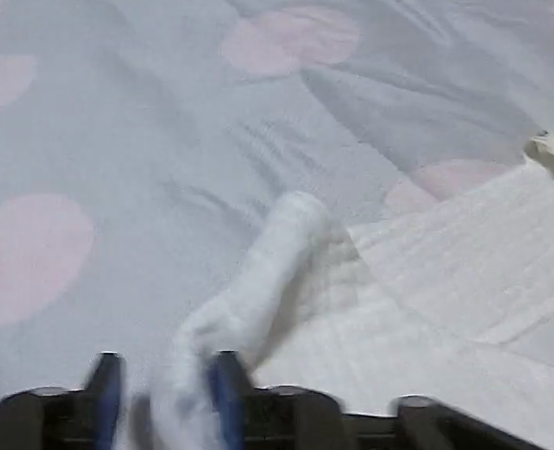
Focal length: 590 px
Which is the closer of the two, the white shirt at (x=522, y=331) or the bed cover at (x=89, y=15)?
the white shirt
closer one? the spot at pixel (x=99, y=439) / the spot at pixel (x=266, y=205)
the spot at pixel (x=99, y=439)
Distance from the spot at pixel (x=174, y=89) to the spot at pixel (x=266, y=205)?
9.4 centimeters
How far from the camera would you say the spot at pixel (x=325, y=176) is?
22.8 centimeters
